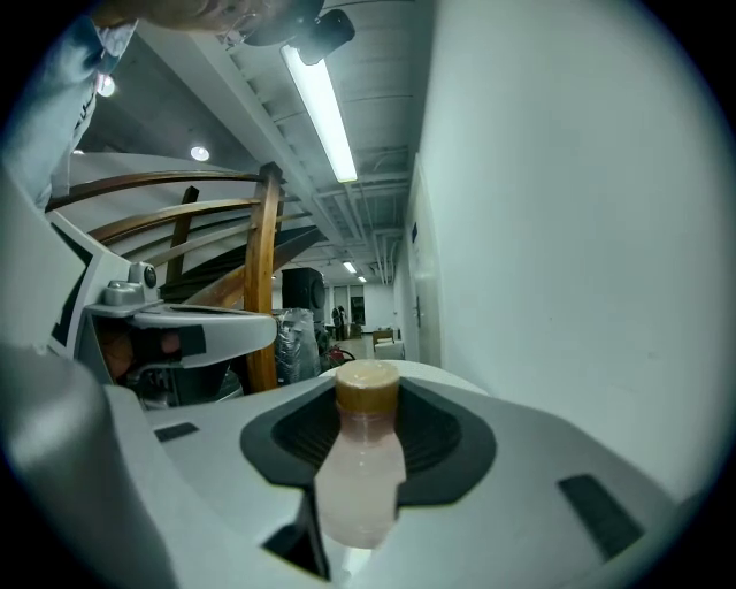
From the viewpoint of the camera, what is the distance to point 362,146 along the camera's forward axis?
1.24 metres

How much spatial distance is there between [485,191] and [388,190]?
4.598 ft

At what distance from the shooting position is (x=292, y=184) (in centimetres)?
134.5

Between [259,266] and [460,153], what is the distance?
118.3cm

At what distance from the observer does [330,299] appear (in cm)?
361.8

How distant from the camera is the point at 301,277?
83.88 inches

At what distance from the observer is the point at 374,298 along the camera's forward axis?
12.011 ft

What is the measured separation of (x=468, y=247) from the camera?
22.74 inches

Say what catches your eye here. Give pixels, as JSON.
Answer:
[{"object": "small translucent pink bottle", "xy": [360, 467]}]

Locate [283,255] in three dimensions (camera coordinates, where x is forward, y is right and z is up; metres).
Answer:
(1.476, -0.787, 0.320)

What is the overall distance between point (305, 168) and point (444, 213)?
4.600 ft

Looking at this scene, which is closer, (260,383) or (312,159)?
(260,383)

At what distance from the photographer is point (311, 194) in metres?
1.56

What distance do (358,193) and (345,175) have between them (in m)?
0.41

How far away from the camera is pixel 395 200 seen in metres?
1.87

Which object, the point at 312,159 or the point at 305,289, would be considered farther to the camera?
the point at 305,289

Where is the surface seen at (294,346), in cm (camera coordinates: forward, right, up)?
(135.6, -62.7, -47.0)

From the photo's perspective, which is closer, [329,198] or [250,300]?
[250,300]
